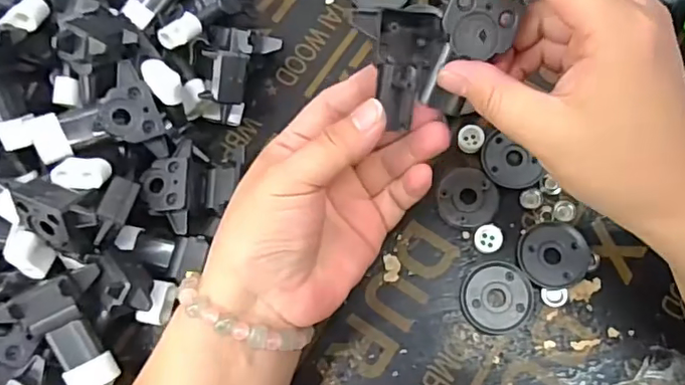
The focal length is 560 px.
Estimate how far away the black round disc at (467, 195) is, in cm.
36.5
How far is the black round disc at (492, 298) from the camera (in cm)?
34.9
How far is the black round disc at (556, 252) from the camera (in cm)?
35.0
